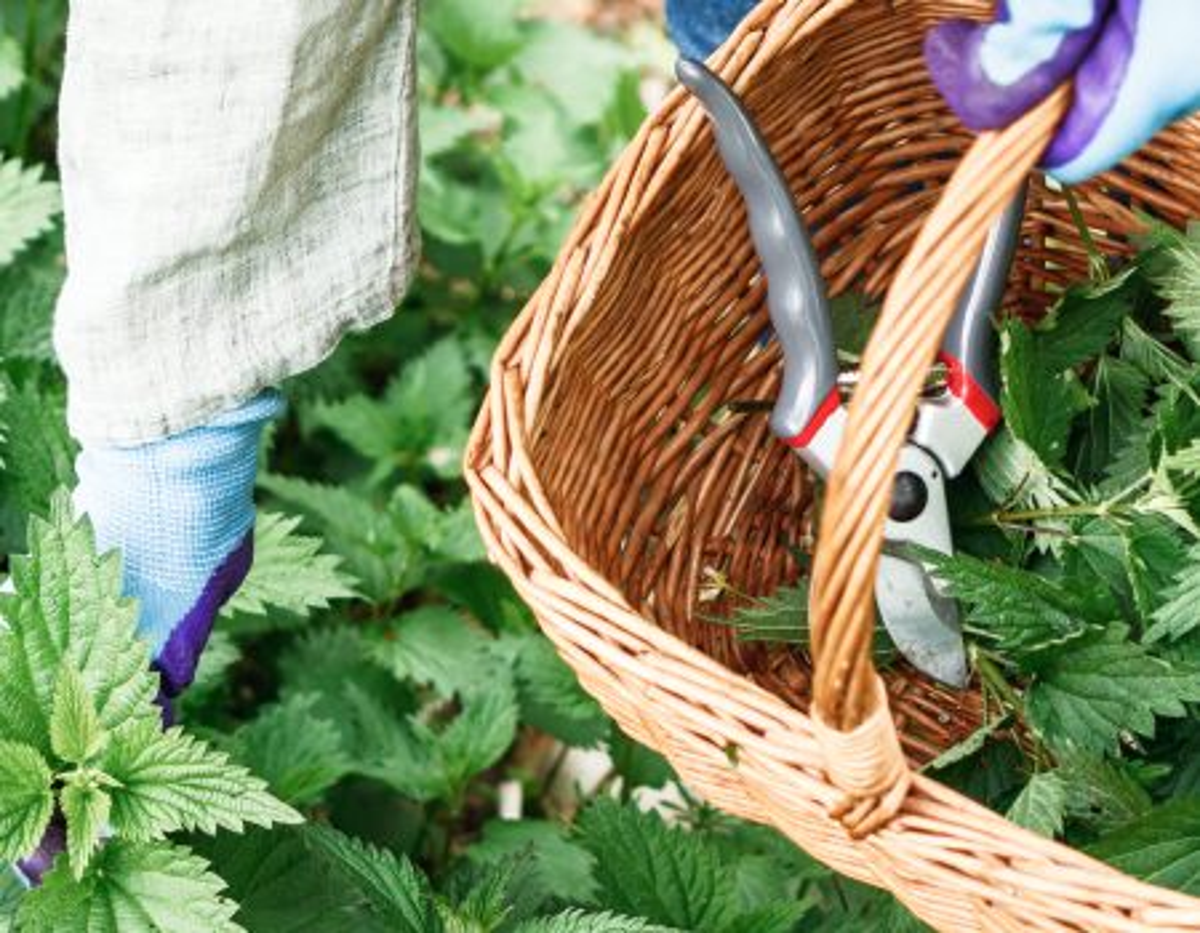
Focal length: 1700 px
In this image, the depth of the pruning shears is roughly 58.6 centimeters.
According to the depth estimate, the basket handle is 43.0 centimeters from the camera.
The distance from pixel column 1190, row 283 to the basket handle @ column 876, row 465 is 23.7 centimeters.
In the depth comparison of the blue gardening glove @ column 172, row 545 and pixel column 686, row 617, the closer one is the blue gardening glove @ column 172, row 545.
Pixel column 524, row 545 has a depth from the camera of 51.2 centimeters.
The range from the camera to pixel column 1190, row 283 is 60.8 centimeters.
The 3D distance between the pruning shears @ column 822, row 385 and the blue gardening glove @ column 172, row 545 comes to 22.5 centimeters.
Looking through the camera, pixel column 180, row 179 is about 49.4 centimeters away.
